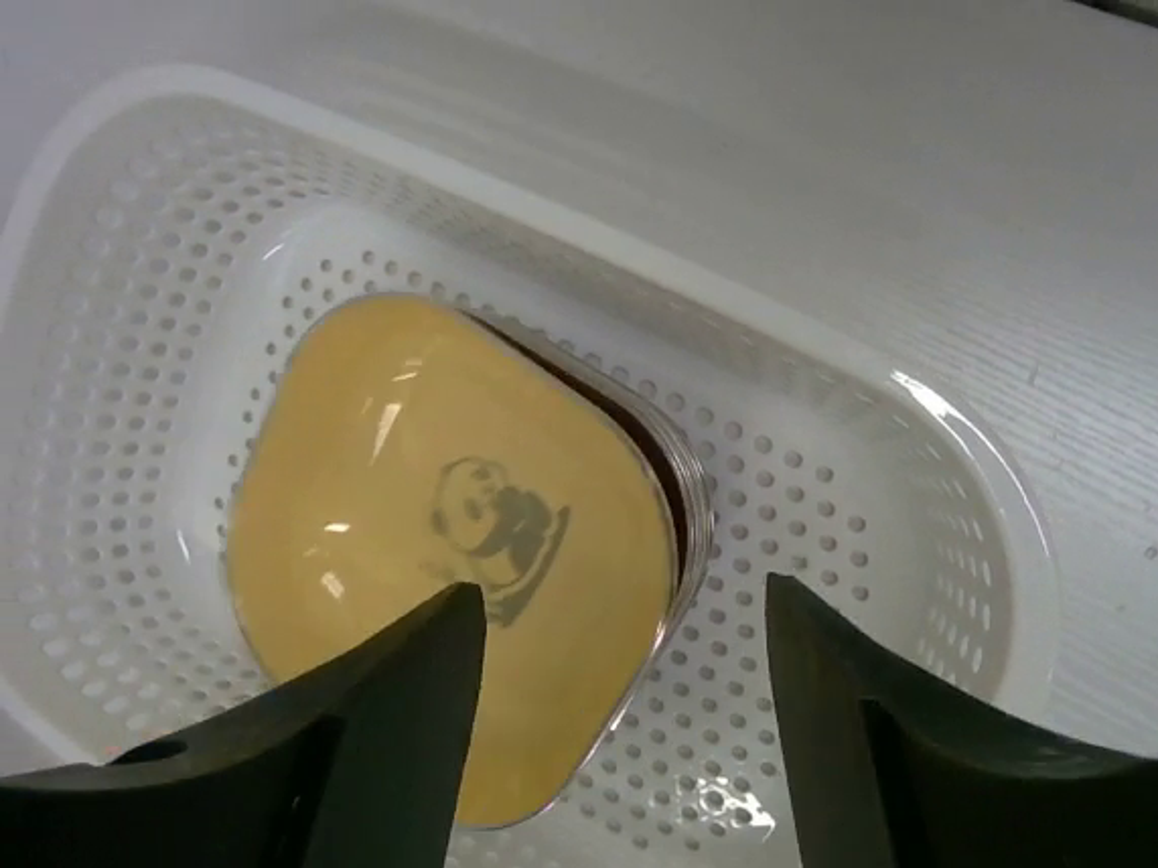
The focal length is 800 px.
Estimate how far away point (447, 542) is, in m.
0.263
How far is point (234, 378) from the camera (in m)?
0.345
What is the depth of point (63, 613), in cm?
31.3
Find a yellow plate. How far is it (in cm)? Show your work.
Pixel: (426, 461)
Endpoints: (269, 414), (625, 689)
Apparent size = sqrt((625 - 269)^2 + (689 - 414)^2) = 450 px
Real size: about 14.2 cm
Distance from the camera = focal length * real size / apparent size = 800 * 14.2 / 450 = 25.2 cm
